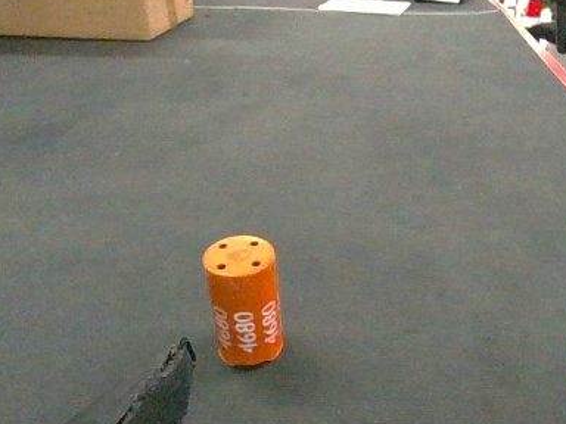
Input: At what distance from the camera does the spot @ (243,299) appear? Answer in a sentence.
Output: The range from the camera to the spot @ (243,299) is 37.3 centimetres.
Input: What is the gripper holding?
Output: Nothing
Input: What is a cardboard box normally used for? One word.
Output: Storage
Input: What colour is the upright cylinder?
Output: The upright cylinder is orange.
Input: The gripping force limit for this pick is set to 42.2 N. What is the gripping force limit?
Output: The gripping force limit is 42.2 N.
